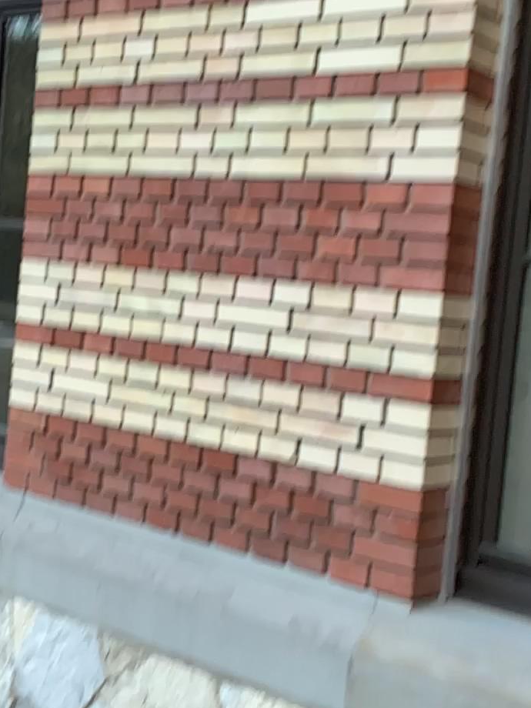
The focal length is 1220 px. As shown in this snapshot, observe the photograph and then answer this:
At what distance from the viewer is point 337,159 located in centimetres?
327

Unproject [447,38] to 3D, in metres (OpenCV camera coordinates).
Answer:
(0.45, -0.78, 3.07)

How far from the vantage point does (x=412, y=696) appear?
303 cm

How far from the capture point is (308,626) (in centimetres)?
324

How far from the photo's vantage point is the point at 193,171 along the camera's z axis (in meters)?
3.56

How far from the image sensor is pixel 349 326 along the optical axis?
10.7 feet

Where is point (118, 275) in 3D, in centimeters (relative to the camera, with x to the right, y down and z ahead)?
(-45, -24, 373)

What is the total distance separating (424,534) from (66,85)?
182 centimetres

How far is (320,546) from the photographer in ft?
10.7

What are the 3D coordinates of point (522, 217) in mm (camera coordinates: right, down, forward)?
(710, -380, 3468)

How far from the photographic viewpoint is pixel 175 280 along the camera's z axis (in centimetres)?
359

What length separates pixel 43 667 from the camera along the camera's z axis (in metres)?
3.78

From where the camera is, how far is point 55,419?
3.90m

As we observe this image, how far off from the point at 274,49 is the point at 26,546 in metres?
1.74
